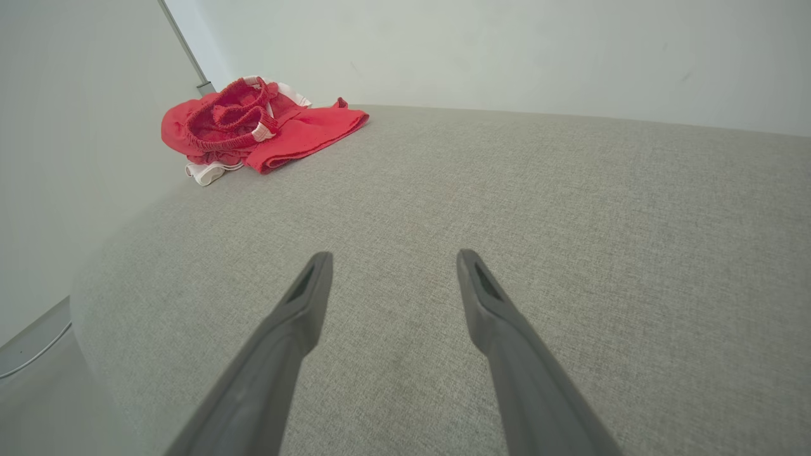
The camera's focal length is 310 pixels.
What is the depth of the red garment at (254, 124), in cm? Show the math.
Physical size: about 23.4 cm
Edge pixels: (167, 111), (341, 137)
Size in the image = sqrt((341 - 167)^2 + (137 - 111)^2) = 176 px
Depth = focal length * physical size / size in the image = 310 * 23.4 / 176 = 41.2 cm
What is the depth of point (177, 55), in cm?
86.9
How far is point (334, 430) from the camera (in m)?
0.157
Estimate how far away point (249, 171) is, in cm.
39.3
